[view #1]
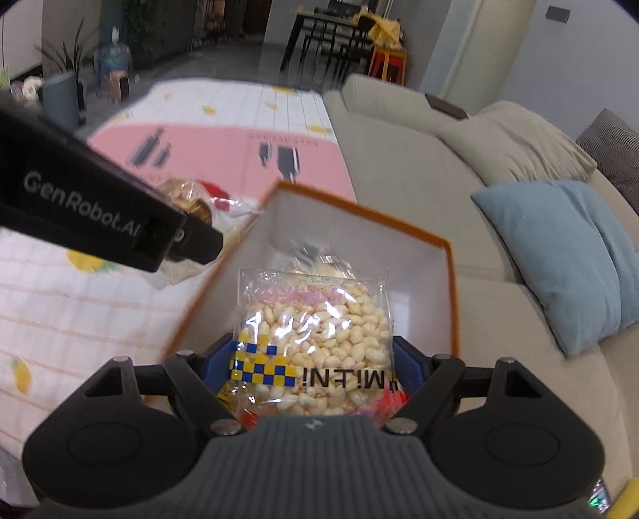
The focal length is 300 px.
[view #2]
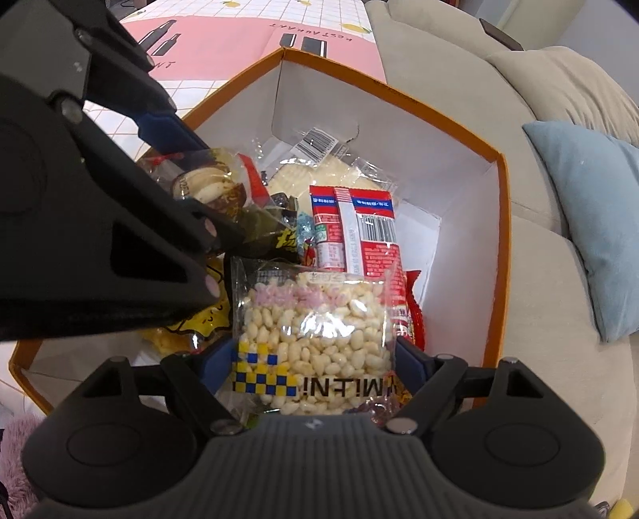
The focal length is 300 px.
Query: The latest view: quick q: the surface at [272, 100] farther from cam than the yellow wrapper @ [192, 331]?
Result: Yes.
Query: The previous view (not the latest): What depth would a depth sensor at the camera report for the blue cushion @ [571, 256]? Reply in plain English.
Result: I'd say 39.0 centimeters.
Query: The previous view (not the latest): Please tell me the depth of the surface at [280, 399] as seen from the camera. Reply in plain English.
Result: Somewhere near 10.8 centimeters.
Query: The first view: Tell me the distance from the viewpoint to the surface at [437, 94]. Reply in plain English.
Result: Its depth is about 208.2 centimeters.
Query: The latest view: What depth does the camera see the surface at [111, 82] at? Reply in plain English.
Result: Roughly 7.1 centimeters.
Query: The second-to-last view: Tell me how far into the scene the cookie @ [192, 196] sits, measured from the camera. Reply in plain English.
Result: Maybe 13.1 centimeters.
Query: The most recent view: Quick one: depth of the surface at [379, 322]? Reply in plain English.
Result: Depth: 12.9 centimeters.
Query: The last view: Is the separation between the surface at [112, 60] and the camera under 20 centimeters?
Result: Yes.
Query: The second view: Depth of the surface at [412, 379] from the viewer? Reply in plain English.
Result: It's about 10.1 centimeters away.
